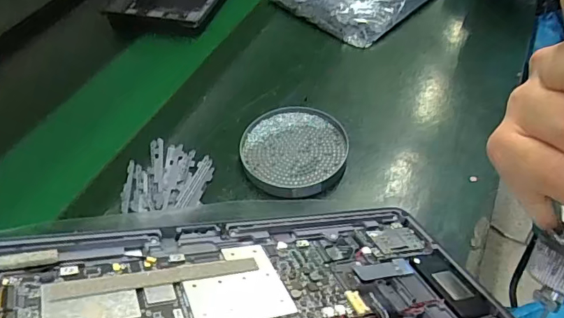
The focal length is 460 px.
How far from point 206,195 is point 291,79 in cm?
19.8

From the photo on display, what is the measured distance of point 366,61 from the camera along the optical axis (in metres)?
0.608

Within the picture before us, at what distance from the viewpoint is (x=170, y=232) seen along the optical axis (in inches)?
7.72

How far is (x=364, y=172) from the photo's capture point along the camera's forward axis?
486mm

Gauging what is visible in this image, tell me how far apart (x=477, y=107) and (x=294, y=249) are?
40.8cm

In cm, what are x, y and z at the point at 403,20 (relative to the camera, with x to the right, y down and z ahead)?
(17.6, -20.0, 66.1)

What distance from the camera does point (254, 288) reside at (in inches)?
7.10

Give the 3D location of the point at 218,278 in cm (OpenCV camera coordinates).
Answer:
(-2.4, 4.6, 18.0)

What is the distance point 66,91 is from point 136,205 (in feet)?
1.185

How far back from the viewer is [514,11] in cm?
68.2

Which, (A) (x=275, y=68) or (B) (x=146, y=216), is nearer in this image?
(B) (x=146, y=216)

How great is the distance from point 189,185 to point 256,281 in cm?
31.1

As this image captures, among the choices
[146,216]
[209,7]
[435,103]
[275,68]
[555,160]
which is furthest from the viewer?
[209,7]

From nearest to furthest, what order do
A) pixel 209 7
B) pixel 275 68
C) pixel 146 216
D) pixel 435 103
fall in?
pixel 146 216 → pixel 435 103 → pixel 275 68 → pixel 209 7

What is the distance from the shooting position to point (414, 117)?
537 mm

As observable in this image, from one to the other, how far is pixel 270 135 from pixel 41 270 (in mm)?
363

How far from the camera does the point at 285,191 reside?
465 millimetres

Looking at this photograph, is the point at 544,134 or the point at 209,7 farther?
the point at 209,7

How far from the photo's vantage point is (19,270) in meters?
0.162

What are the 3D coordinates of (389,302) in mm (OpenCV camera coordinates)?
(45, 59, 193)

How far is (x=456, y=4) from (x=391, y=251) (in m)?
0.591

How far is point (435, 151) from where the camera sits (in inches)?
19.72

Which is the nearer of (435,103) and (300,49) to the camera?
(435,103)
